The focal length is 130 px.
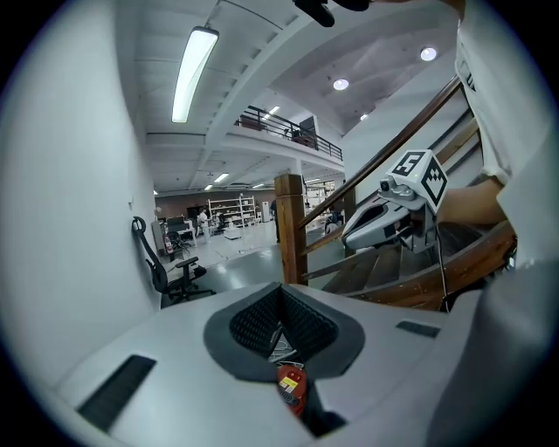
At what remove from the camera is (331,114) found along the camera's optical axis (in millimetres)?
4913

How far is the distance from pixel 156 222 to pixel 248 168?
348.9cm

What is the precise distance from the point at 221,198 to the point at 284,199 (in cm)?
562.8

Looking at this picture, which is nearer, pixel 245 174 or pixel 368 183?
pixel 368 183

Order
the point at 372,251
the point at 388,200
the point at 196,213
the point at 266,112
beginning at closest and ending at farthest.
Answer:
the point at 388,200 → the point at 372,251 → the point at 266,112 → the point at 196,213

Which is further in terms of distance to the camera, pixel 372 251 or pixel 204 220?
pixel 204 220

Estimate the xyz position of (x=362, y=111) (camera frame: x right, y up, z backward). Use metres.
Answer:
(4.018, 5.286, -4.598)

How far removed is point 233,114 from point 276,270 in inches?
97.03

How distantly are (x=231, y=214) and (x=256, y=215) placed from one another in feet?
3.612

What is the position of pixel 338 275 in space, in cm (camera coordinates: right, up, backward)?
(70.4, -64.3, -142.7)

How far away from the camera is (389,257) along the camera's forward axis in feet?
3.351

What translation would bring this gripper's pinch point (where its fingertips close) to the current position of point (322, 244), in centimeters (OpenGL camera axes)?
(28.1, -10.3, -73.4)

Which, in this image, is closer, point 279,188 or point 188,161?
point 279,188

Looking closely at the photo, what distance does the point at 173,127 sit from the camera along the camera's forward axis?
1.587 m

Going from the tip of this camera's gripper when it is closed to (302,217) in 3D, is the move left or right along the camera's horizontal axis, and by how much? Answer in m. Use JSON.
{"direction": "right", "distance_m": 0.169}

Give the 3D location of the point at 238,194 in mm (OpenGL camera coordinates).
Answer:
(-1946, 1292, -6069)

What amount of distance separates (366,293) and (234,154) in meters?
3.984

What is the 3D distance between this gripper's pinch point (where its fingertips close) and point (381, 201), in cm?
21.2

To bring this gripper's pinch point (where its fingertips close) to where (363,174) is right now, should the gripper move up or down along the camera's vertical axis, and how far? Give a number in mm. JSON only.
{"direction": "up", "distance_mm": 290}

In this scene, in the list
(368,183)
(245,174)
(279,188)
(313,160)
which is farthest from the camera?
(245,174)

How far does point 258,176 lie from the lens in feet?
16.907

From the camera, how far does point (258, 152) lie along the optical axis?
2932mm

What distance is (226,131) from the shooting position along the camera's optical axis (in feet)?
6.027

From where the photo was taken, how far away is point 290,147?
3410 mm

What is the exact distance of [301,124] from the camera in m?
5.297

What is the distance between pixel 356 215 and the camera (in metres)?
0.215

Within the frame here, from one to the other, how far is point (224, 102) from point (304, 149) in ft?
9.585
